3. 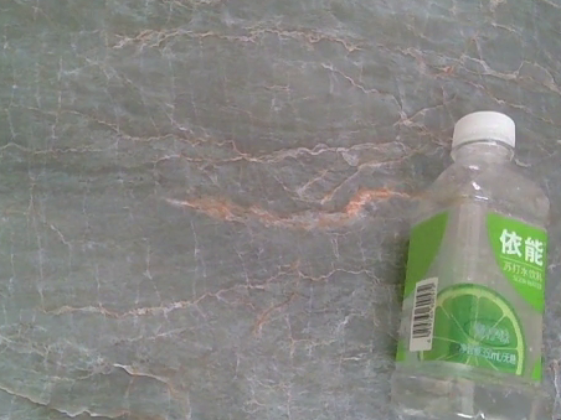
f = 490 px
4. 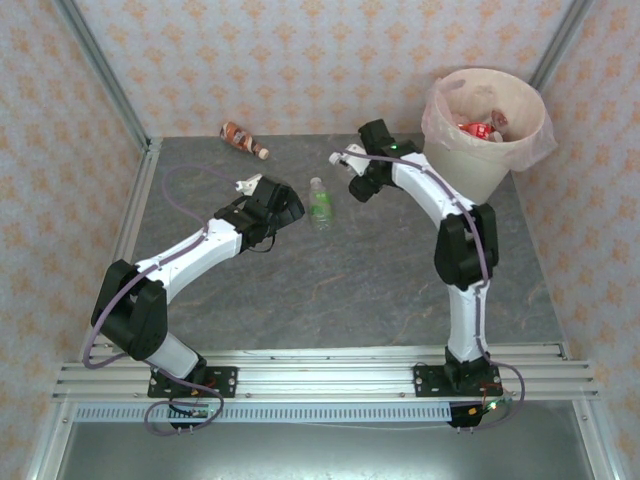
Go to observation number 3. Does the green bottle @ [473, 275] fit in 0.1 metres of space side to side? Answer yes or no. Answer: yes
